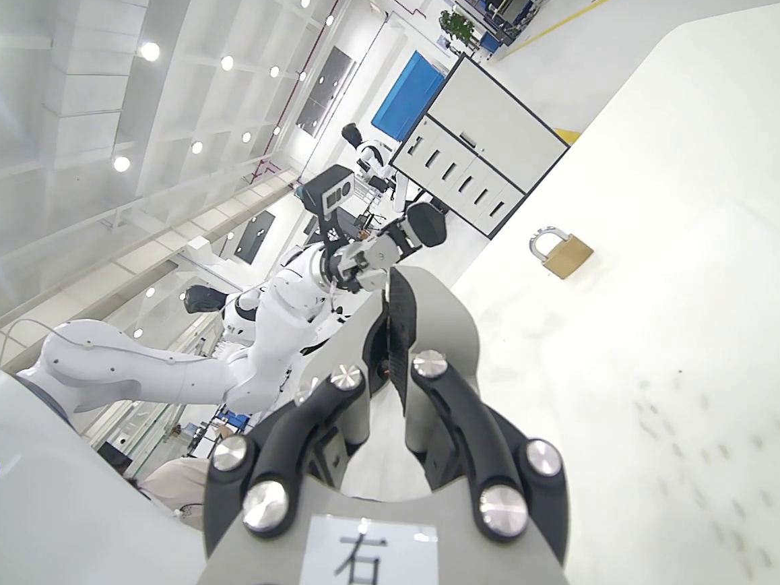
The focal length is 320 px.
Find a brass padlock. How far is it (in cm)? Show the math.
Location: (568, 253)
Edge pixels: (545, 267), (569, 234)
Span in pixels = √((569 − 545)² + (267 − 234)²) = 41 px
Physical span ≈ 4.1 cm
Depth = focal length × physical span / span in pixels = 320 × 4.1 / 41 = 32.0 cm
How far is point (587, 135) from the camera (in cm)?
47.1
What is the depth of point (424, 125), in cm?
181.5
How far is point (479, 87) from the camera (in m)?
1.728
